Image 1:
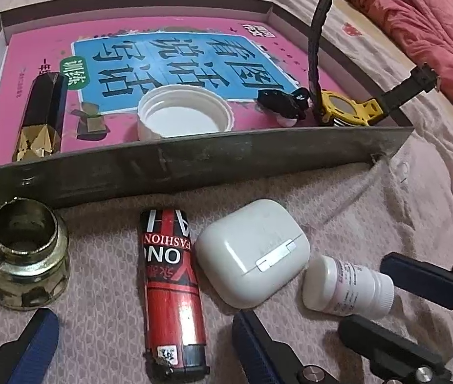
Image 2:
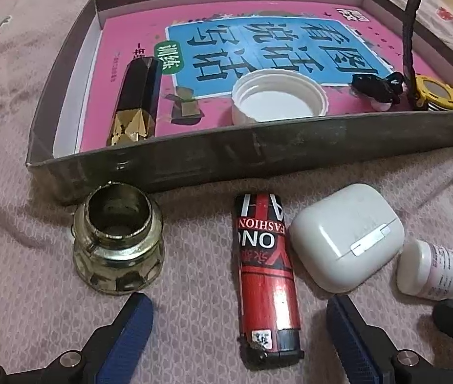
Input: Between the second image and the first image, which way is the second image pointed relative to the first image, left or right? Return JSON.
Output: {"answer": "left"}
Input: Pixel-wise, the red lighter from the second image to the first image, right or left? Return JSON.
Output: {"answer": "left"}
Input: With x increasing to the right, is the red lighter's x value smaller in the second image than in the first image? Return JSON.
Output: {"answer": "no"}
